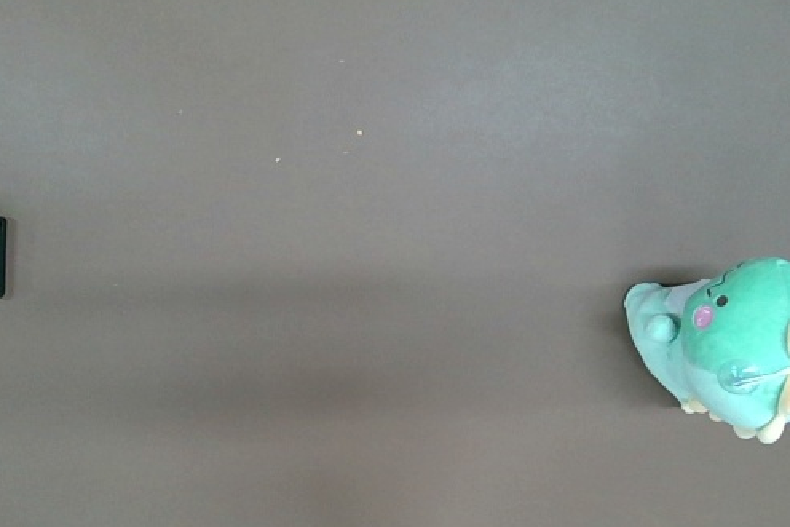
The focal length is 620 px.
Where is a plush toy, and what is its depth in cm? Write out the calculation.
Location: (742, 344)
Edge pixels: (723, 273), (758, 437)
Size in pixels = sqrt((758 - 723)^2 + (437 - 273)^2) = 168 px
Real size ≈ 12.3 cm
Depth = focal length * real size / size in pixels = 620 * 12.3 / 168 = 45.4 cm
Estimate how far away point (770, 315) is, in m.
0.413
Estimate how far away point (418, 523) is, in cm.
66.0
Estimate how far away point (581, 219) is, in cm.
57.1
